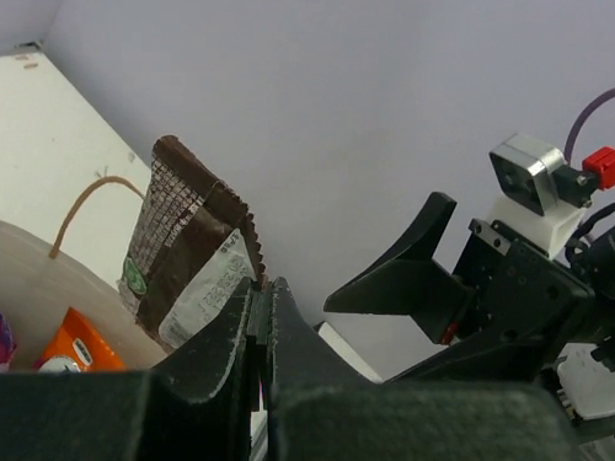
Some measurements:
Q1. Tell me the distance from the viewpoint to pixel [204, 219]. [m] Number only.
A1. 0.154

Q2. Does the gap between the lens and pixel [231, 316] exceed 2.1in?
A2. yes

